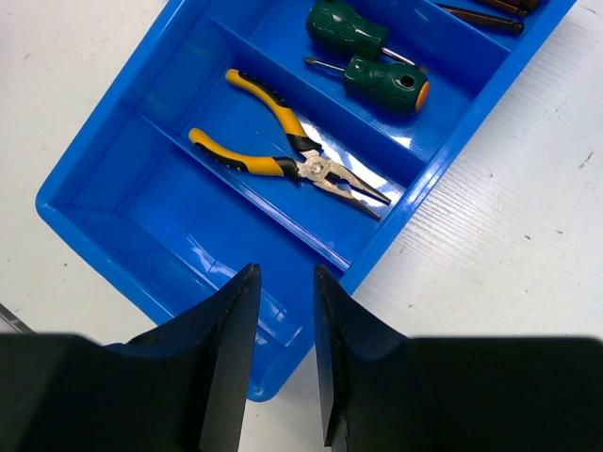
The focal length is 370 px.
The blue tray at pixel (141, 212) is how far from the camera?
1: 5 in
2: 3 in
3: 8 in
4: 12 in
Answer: 4
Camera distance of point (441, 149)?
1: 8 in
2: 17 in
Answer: 1
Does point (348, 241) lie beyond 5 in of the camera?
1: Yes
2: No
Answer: 1
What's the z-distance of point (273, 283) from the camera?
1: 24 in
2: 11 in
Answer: 2
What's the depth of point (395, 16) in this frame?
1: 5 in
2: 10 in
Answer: 2
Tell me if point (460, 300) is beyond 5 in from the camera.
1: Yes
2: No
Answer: 1
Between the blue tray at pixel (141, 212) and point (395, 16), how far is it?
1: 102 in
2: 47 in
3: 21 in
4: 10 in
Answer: 4
